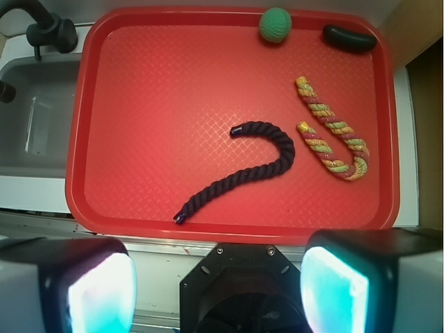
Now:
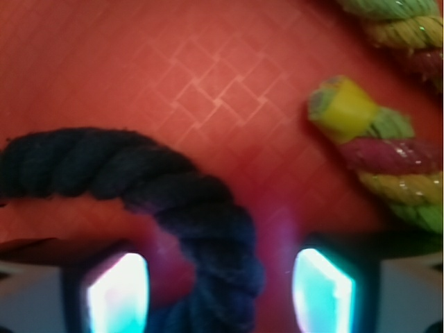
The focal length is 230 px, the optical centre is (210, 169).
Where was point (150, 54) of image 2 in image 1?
[265, 113]
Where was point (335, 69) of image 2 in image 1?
[303, 120]
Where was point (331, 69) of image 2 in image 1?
[302, 120]
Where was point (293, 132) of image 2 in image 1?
[294, 132]
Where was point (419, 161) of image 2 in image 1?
[316, 136]
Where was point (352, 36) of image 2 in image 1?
[307, 114]
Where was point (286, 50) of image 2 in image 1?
[293, 116]
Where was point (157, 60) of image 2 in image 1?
[267, 114]
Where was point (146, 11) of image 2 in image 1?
[265, 104]
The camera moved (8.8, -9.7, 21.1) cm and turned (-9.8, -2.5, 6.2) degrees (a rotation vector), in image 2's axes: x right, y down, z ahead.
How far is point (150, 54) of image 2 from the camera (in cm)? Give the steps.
In image 1: (265, 113)
Lens distortion: small
Corrected for the turn = (265, 113) rotated by (9.8, 2.5, -6.2) degrees = (270, 61)
Parallax in x = 270 − 150 = 120 px
Pixels from centre = 270 − 210 = 60 px
Depth = (focal length × move right − pixels from centre × move ahead) / parallax = (230 × 8.8 − 60 × 21.1) / 120 = (2024 − 1266) / 120 = 758 / 120 = 6.3 cm
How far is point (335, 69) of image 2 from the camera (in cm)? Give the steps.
In image 1: (303, 120)
Lens distortion: too large to triangulate
Depth by eye ≈ 5.7 cm
